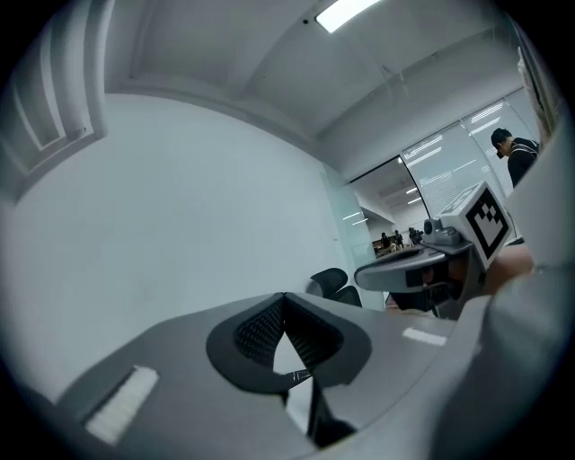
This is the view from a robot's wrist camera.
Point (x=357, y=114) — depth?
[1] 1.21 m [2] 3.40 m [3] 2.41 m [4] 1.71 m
4
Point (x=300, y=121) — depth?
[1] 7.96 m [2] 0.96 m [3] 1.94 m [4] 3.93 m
3
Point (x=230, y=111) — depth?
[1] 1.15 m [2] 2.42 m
1
